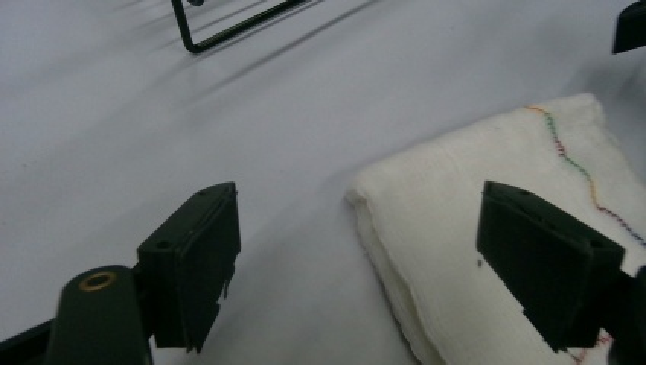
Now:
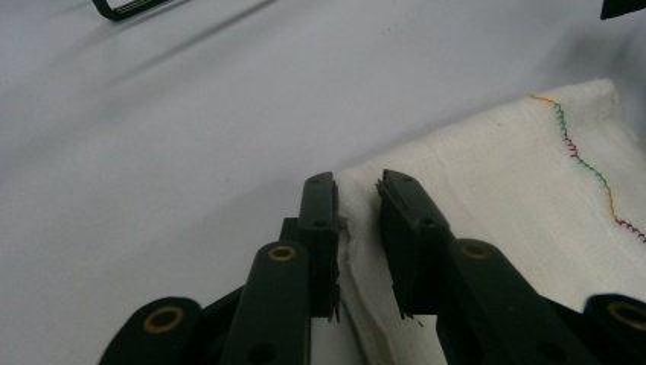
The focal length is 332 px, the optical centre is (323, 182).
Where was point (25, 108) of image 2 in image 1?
[135, 117]
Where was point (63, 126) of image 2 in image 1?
[160, 130]
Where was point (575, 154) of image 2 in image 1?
[562, 153]
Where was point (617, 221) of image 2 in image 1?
[599, 208]
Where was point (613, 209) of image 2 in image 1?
[595, 198]
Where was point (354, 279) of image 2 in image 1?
[377, 242]
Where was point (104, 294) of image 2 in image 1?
hidden
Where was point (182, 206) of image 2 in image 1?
[246, 188]
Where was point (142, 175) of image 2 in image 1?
[217, 165]
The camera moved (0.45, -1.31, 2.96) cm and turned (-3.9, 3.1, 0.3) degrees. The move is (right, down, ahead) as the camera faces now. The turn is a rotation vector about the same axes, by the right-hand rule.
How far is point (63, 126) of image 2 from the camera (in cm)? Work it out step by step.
Match in image 1: (160, 130)
Lens distortion: small
Corrected for the turn = (160, 130) rotated by (3.9, -3.1, -0.3) degrees = (134, 106)
Shift in x = 134 - 63 = 71 px
Pixels from centre = 134 - 323 = -189 px
Depth = (focal length * move right - pixels from centre * move ahead) / shift = (332 * 0.45 - (-189) * 2.96) / 71 = (149.4 - (-559.44)) / 71 = 708.84 / 71 = 10.0 cm
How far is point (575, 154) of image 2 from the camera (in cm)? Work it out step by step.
Match in image 1: (562, 153)
Lens distortion: small
Corrected for the turn = (562, 153) rotated by (3.9, -3.1, -0.3) degrees = (537, 130)
Shift in x = 537 - 575 = -38 px
Pixels from centre = 537 - 323 = 214 px
Depth = (focal length * move right - pixels from centre * move ahead) / shift = (332 * 0.45 - 214 * 2.96) / (-38) = (149.4 - 633.44) / (-38) = -484.04 / (-38) = 12.7 cm
